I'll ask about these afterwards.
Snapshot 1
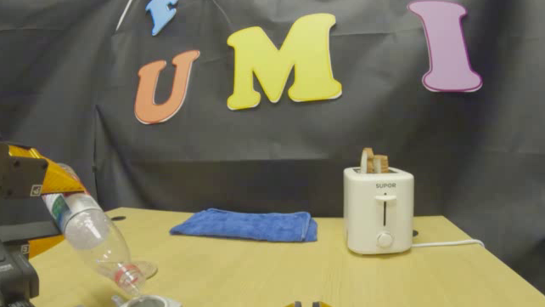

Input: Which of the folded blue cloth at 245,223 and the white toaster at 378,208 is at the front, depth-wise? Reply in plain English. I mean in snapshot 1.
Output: The white toaster is nearer.
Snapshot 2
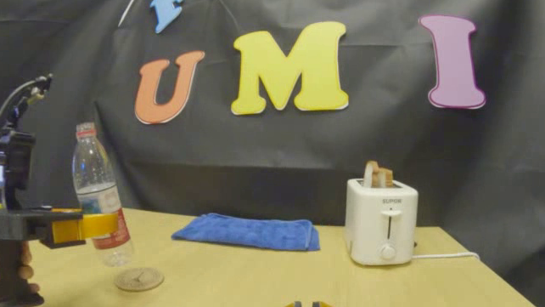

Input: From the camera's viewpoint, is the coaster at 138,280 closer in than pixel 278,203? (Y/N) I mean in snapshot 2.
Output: Y.
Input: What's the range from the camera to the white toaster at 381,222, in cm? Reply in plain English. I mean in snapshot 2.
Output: The camera is 43 cm from the white toaster at 381,222.
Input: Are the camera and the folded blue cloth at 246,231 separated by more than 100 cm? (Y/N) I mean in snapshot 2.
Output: N.
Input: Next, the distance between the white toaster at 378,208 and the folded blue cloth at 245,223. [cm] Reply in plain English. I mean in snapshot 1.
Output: Around 33 cm, point to point.
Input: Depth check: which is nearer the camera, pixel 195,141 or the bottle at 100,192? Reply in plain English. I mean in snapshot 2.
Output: That would be the bottle at 100,192.
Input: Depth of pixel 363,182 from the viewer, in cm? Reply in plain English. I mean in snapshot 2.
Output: Close to 59 cm.
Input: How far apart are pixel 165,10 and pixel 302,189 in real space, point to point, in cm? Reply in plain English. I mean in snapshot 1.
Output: Estimated: 116 cm.
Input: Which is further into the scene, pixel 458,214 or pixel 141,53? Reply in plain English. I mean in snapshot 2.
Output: The farther one is pixel 141,53.
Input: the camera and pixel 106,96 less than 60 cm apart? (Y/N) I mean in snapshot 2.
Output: N.
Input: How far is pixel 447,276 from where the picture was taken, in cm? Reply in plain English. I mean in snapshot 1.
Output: 30 cm or so.
